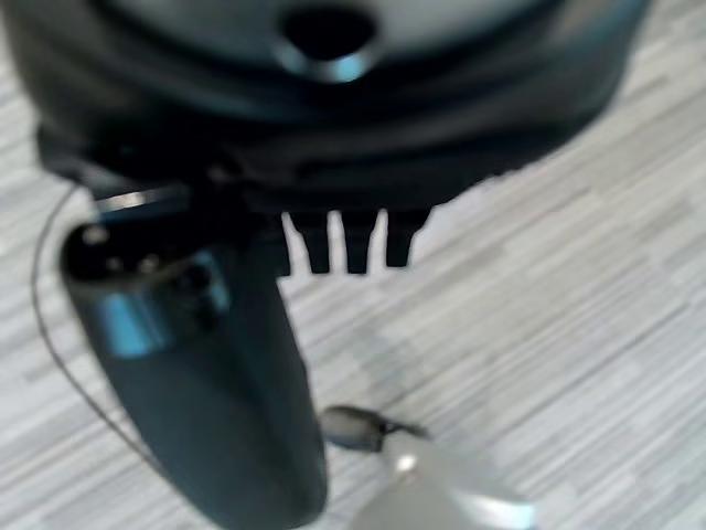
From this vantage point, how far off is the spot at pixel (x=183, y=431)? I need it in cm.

Around 6.2 cm.

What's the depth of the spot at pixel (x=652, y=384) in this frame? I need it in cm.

About 67.2 cm from the camera.

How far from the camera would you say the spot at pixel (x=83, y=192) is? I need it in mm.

The depth is 640 mm.

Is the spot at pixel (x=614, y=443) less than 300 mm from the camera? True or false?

false

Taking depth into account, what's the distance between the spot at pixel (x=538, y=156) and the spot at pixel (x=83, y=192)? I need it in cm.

Straight line: 81.1 cm.

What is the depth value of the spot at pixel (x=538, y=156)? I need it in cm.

I'd estimate 6.3 cm.

